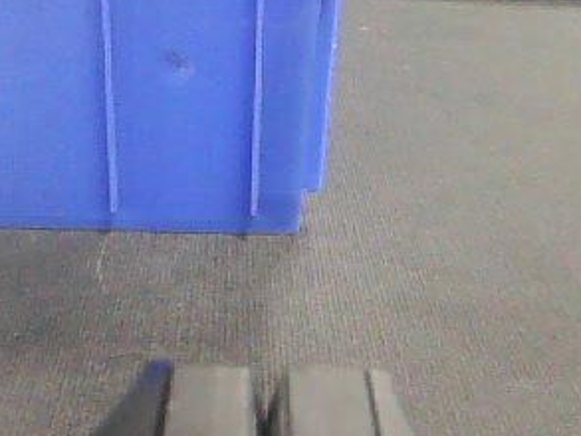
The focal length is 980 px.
Query: What's farther from the viewpoint: the surface at (482, 290) or the surface at (433, 215)?
Result: the surface at (433, 215)
Query: The surface at (498, 60) further away than the surface at (484, 353)?
Result: yes
Query: Find the real distance, not the image one, between the surface at (482, 290) and the surface at (484, 353). Answer in cm.
Result: 5.4 centimetres
